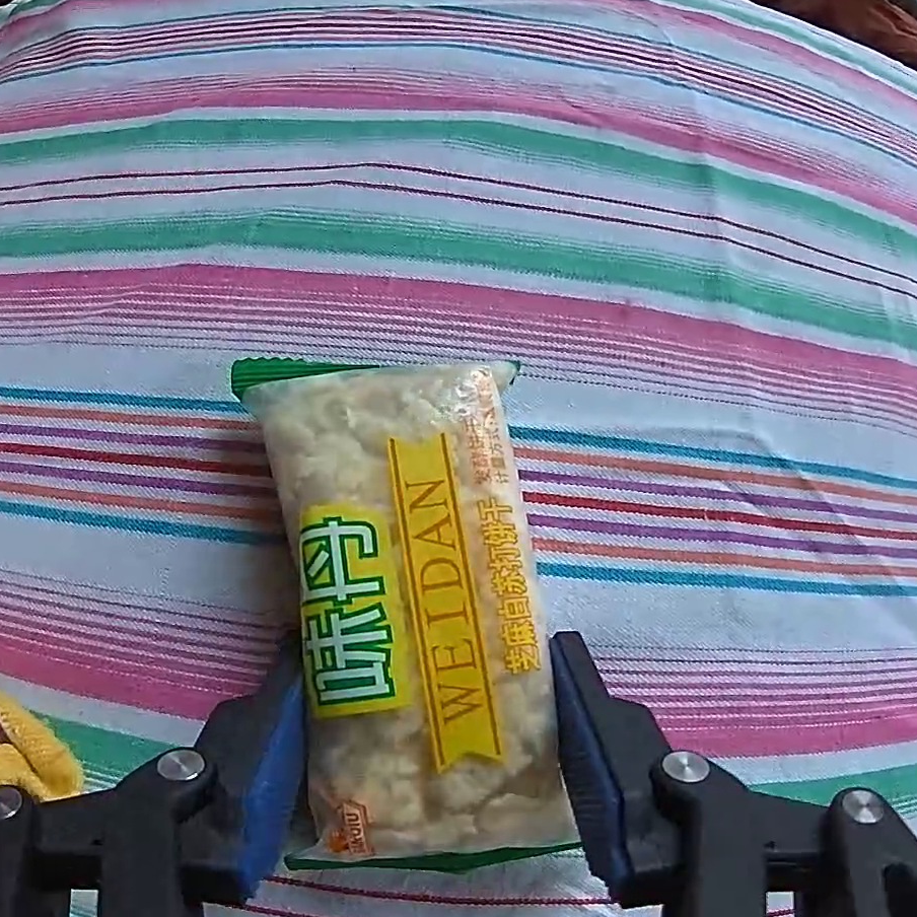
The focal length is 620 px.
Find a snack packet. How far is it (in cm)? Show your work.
Position in the image: (396, 480)
Opposite edges: (301, 617), (535, 587)
Apparent span = √((535 - 301)² + (617 - 587)²) = 236 px
Physical span ≈ 4.1 cm
Distance = focal length × physical span / apparent span = 620 × 4.1 / 236 = 10.8 cm
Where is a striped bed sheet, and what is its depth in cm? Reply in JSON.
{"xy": [880, 484], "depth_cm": 13.7}
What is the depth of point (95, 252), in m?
0.152
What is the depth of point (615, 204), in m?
0.162
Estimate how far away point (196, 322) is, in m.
0.145
